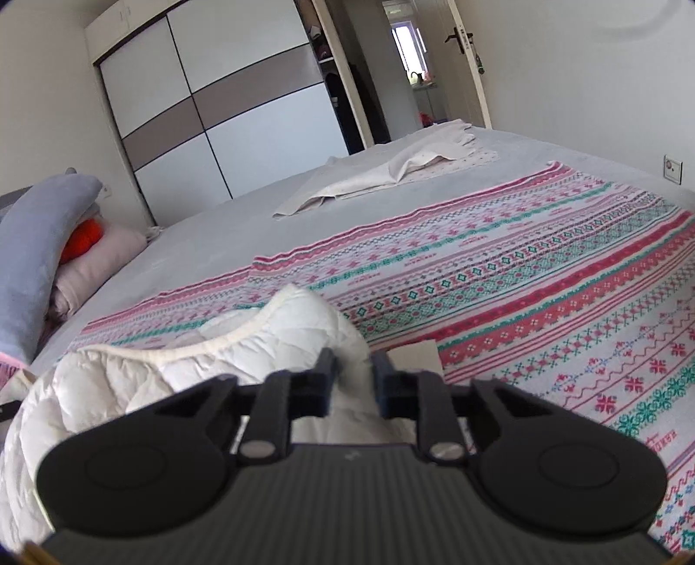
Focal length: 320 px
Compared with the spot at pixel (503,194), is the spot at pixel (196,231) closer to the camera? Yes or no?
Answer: No
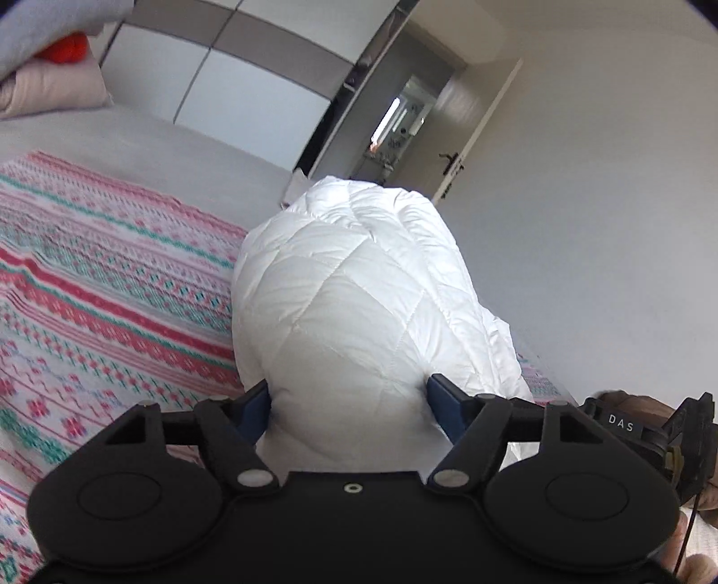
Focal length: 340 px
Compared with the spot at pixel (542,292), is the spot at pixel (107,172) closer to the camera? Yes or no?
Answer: Yes
